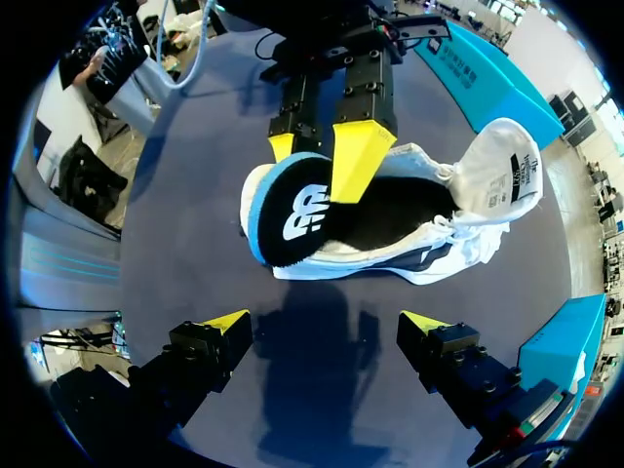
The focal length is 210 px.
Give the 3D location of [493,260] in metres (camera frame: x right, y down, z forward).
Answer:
(0.246, 0.031, 0.225)

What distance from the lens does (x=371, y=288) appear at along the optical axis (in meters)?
0.21

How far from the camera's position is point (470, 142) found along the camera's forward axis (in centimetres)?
27.1

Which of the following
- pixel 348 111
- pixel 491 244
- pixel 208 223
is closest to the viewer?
pixel 348 111

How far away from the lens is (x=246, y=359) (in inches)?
7.46

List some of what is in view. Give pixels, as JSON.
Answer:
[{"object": "shoe", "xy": [467, 201]}, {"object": "insole", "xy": [290, 217]}]

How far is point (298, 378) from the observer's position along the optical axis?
0.19m

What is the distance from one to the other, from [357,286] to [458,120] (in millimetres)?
364

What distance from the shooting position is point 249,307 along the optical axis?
0.20 m

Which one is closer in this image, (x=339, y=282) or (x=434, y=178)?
(x=434, y=178)

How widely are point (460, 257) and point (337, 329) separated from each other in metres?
0.15

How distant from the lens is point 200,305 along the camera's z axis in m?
0.20

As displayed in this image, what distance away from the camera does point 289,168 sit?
0.261 ft

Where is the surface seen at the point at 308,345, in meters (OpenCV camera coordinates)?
(-0.018, 0.112, 0.197)

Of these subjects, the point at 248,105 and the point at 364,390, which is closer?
the point at 364,390

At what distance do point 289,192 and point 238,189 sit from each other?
0.18 meters

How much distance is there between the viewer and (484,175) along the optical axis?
0.343 feet

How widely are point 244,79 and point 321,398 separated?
526 millimetres
